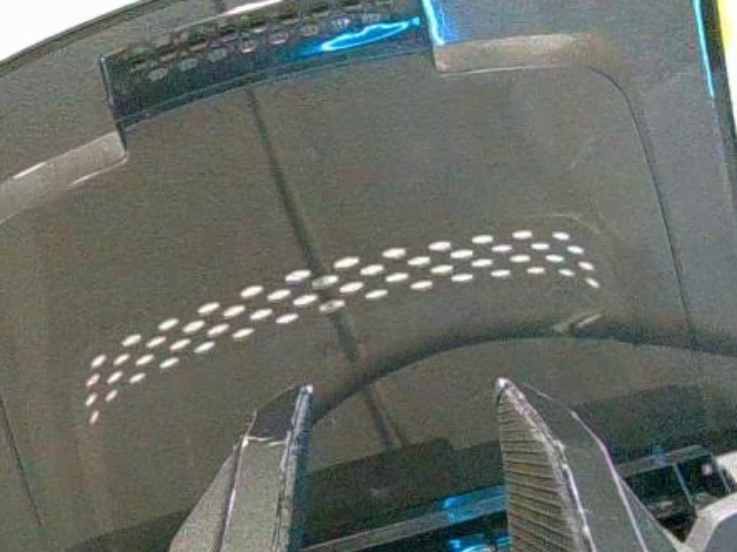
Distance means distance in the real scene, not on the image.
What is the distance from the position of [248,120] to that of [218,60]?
30 mm

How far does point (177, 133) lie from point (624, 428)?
0.894ft

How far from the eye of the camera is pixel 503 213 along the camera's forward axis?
1.121 ft

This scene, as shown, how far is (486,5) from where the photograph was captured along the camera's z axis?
32.5 centimetres

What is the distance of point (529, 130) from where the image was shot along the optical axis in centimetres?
33.6

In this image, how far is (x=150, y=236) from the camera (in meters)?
0.326

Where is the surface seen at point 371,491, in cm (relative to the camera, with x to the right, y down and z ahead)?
(0.2, 11.3, 34.9)

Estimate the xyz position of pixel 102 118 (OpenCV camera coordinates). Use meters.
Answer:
(-0.125, -0.074, 0.313)

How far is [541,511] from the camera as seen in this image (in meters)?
0.084

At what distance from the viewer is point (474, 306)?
0.348 metres

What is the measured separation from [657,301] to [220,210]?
0.746ft

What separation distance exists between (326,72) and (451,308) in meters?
0.130

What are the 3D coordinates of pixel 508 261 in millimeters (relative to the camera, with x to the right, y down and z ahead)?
(70, -7, 346)

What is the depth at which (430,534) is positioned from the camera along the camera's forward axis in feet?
1.142

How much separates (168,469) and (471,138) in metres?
0.226

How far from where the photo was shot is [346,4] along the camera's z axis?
1.033 feet

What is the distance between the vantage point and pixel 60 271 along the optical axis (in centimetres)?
32.5

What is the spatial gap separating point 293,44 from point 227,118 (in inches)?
1.80
